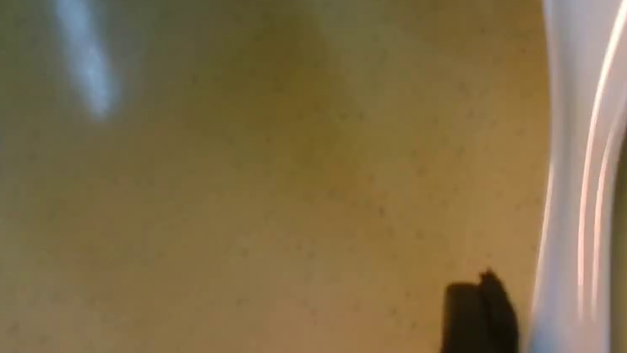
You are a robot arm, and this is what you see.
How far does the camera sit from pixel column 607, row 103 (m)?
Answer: 0.132 m.
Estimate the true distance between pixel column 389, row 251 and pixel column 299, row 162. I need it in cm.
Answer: 2.5 cm.
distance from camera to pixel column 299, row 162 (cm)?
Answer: 14.4 cm.
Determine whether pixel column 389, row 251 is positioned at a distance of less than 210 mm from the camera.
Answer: Yes.
